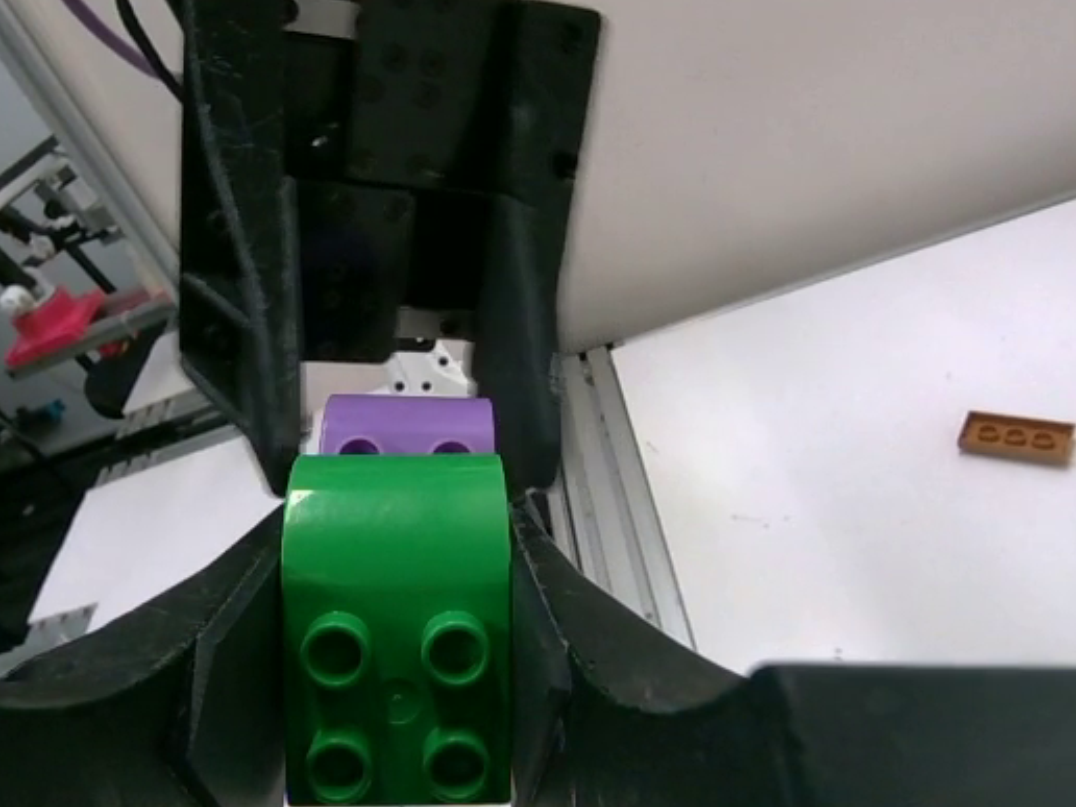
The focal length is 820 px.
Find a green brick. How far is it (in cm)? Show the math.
Location: (393, 653)
Edge pixels: (397, 457), (397, 803)
Apparent span = 803 - 457 = 346 px
True span ≈ 4.8 cm
Distance from the camera = focal length * true span / apparent span = 820 * 4.8 / 346 = 11.4 cm
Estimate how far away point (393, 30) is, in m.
0.20
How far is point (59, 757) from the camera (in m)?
0.05
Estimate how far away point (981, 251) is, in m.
0.73
